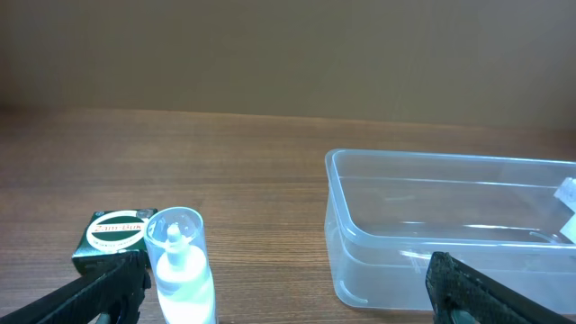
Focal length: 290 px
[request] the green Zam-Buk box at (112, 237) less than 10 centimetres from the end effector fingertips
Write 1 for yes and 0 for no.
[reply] 0
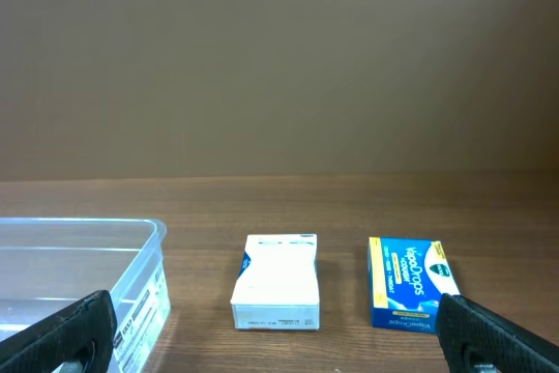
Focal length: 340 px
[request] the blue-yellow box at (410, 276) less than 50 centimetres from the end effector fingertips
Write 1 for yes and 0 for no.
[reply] 1
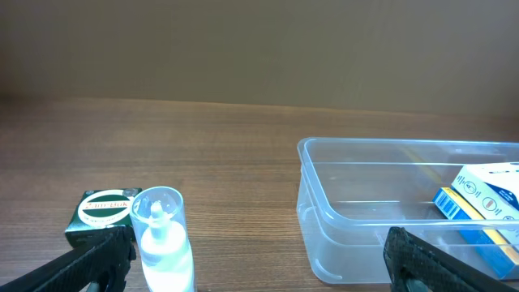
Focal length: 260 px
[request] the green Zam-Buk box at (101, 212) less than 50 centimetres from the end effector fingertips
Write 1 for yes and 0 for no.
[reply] 1
